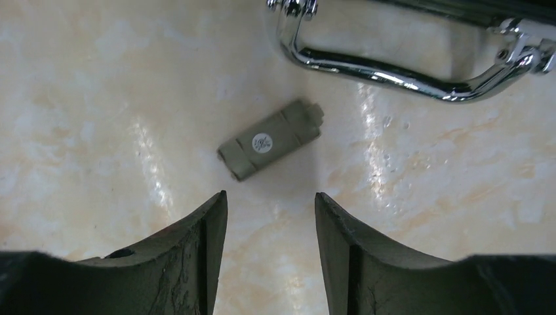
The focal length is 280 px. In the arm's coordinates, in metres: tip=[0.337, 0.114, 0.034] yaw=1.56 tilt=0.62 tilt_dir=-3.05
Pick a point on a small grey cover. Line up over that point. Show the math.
Small grey cover: at (270, 139)
Spot straight below the gripper: (273, 186)
Error right in the picture: about -0.002 m
Error up in the picture: about 0.028 m
Picture right, in the arm's axes = (cos(yaw), sin(yaw)) = (cos(1.56), sin(1.56)) = (0.011, 1.000)
Picture up, in the arm's axes = (-sin(yaw), cos(yaw)) = (-1.000, 0.011)
Move = error right * picture right + error up * picture up = -0.002 * (0.011, 1.000) + 0.028 * (-1.000, 0.011) = (-0.028, -0.002) m
Goal = tip + move = (0.337, 0.114) + (-0.028, -0.002) = (0.309, 0.112) m
Length of the move = sqrt((-0.028)^2 + (-0.002)^2) = 0.028 m
Already lined up (within 0.02 m)? 0.028 >= 0.02, so no
